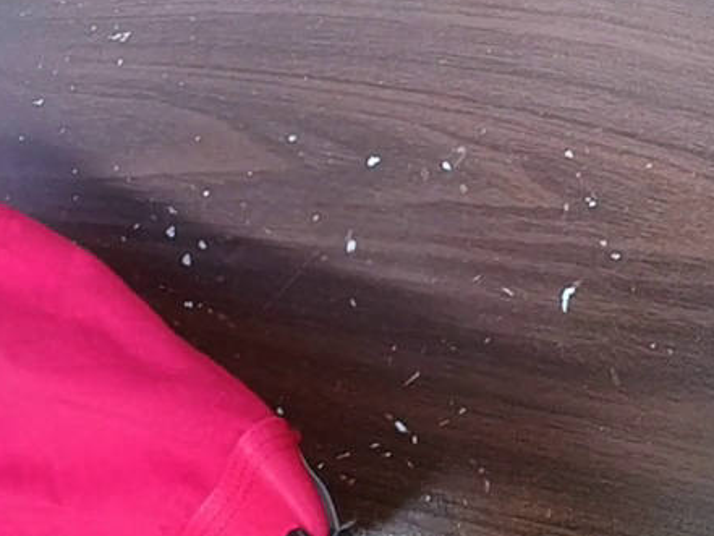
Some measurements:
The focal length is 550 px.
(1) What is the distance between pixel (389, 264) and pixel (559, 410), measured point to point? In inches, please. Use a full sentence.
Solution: The segment joining pixel (389, 264) and pixel (559, 410) has a length of 2.4 inches.
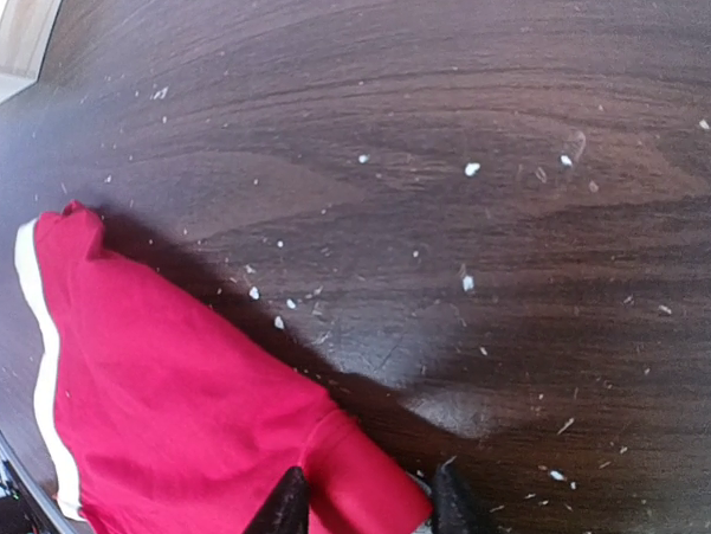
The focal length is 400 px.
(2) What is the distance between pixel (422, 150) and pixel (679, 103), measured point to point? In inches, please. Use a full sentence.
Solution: The segment joining pixel (422, 150) and pixel (679, 103) has a length of 2.5 inches.
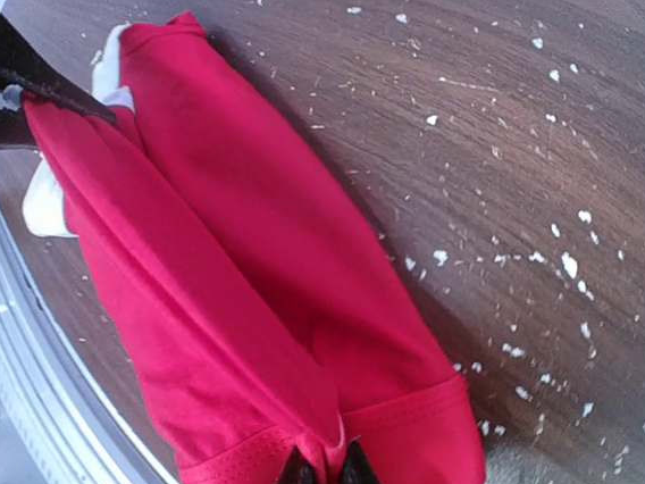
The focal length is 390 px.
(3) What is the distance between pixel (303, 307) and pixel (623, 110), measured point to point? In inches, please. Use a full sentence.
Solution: The segment joining pixel (303, 307) and pixel (623, 110) has a length of 4.6 inches.
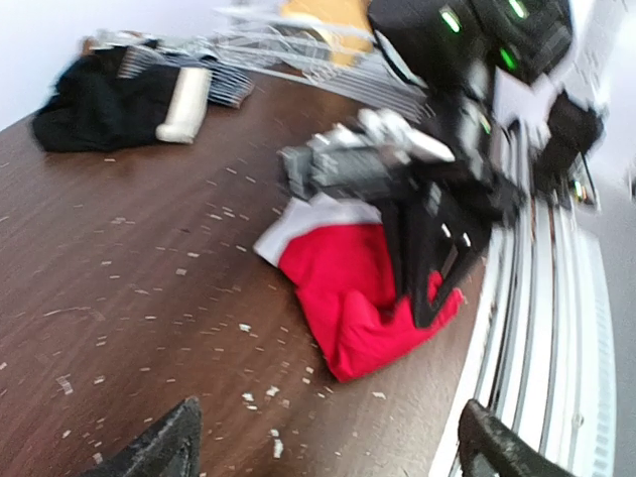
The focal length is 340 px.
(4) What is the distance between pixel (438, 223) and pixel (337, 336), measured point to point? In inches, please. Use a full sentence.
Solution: The segment joining pixel (438, 223) and pixel (337, 336) has a length of 3.7 inches.
